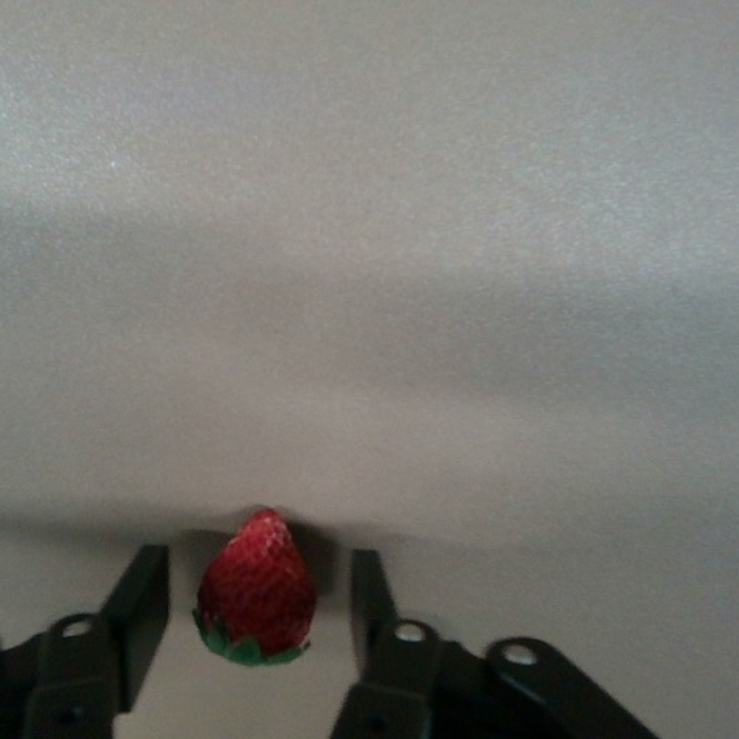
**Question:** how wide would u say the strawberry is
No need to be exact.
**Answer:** 1 inch or so.

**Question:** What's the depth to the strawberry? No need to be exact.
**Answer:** Maybe 6 inches.

